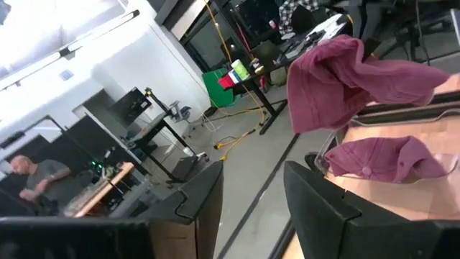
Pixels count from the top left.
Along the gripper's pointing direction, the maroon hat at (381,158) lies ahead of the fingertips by 28.4 cm.
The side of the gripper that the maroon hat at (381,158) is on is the right.
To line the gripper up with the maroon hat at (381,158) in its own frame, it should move 26.0 cm right and 13.4 cm down.
